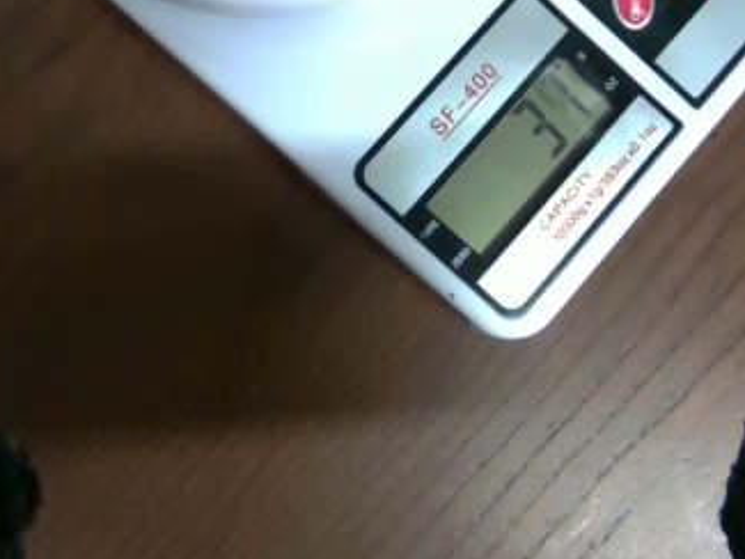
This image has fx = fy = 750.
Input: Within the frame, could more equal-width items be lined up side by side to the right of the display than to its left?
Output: No
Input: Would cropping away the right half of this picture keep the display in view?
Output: No
